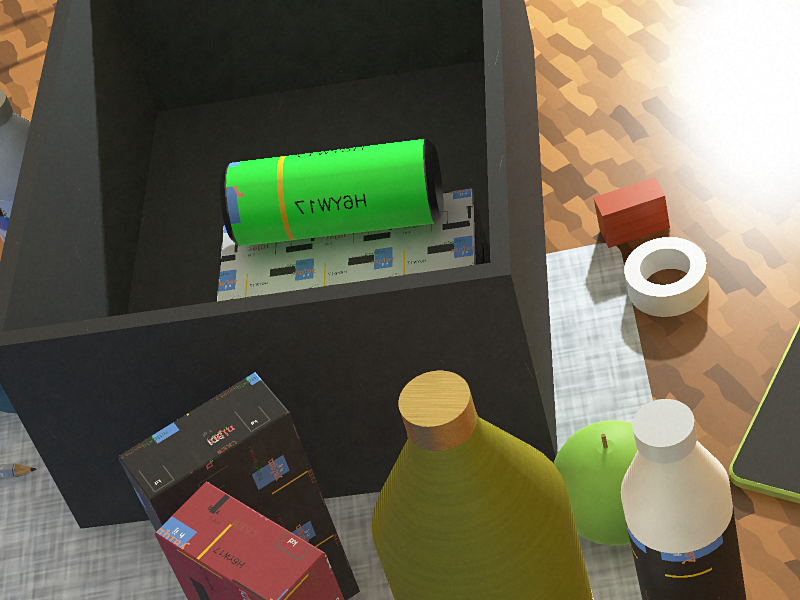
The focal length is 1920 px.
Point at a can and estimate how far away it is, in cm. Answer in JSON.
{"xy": [332, 192], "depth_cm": 117.8}
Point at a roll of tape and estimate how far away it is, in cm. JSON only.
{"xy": [672, 293], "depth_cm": 119.5}
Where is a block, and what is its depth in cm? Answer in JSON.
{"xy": [631, 212], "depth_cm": 124.3}
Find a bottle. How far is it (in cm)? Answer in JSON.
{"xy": [679, 511], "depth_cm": 94.2}
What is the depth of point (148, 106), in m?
1.43
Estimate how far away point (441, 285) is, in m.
1.03
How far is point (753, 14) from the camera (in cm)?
139.2
